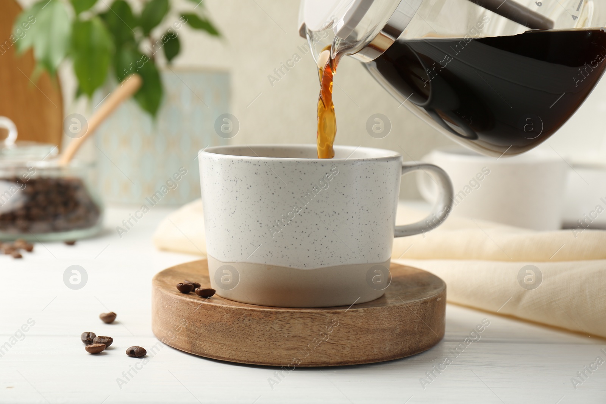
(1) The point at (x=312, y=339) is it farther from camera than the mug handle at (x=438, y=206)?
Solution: No.
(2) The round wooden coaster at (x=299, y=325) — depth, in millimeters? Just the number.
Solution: 421
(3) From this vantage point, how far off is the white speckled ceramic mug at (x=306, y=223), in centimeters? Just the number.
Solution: 43.3
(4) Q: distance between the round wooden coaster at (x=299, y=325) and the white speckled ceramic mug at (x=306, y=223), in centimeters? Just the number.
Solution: 4.8
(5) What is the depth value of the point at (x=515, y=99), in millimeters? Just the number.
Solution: 447
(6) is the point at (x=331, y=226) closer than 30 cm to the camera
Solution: No.
